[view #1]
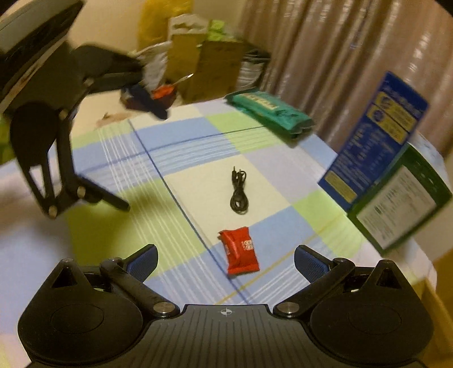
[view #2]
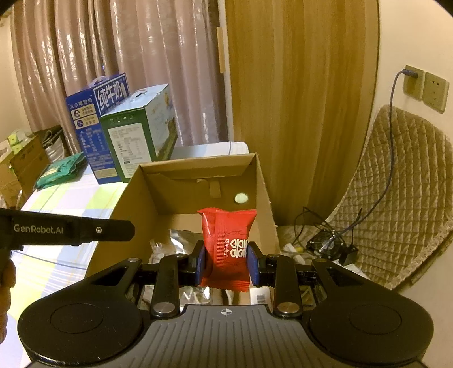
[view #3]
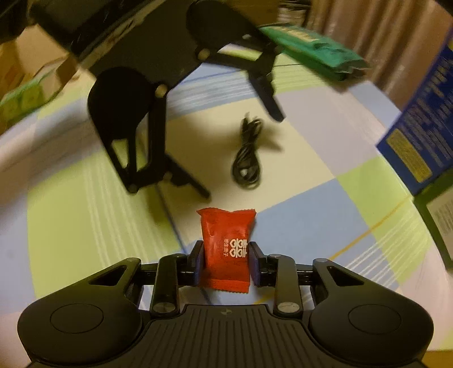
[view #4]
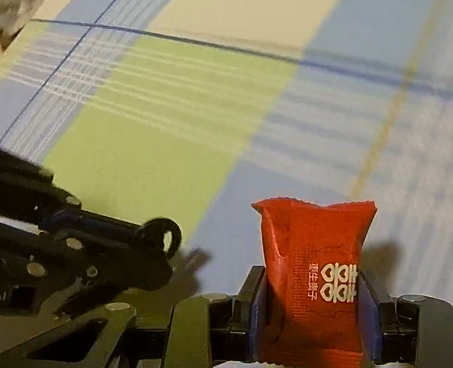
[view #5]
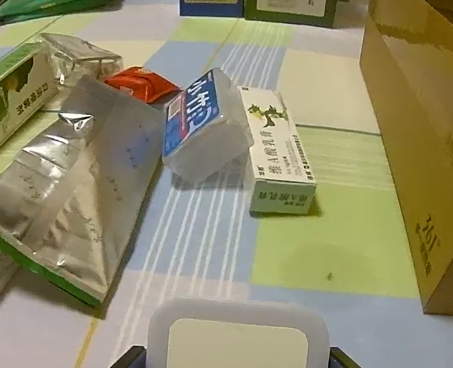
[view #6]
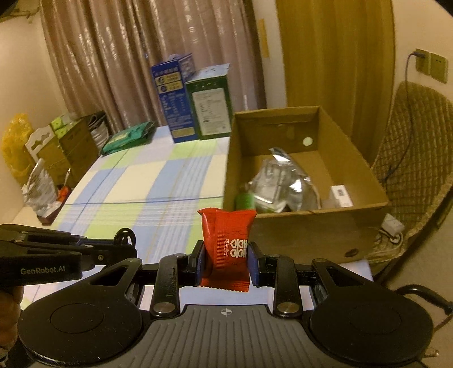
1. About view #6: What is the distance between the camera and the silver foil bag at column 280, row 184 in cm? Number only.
36.8
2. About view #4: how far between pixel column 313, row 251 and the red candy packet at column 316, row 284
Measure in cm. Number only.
1.1
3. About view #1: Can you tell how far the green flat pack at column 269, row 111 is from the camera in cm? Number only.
48.6
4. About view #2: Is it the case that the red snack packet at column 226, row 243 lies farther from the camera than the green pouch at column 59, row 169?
no
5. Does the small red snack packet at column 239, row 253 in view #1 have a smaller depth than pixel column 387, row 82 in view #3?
yes
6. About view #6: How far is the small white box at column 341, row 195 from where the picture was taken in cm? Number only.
34.6
